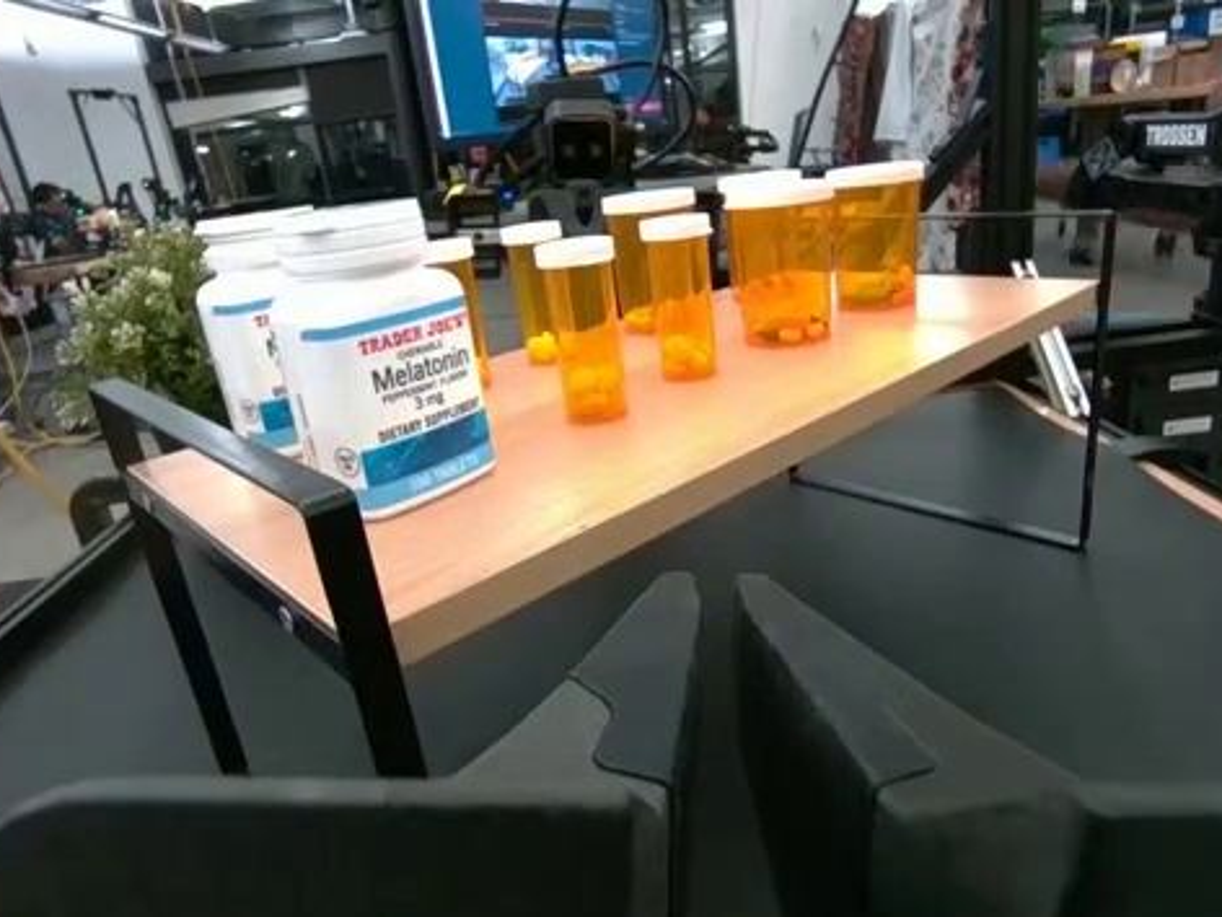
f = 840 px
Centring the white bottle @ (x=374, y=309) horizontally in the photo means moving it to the right.
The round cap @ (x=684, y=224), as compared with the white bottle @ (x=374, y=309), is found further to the right in the image.
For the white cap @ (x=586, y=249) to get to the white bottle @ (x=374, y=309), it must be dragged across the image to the left.
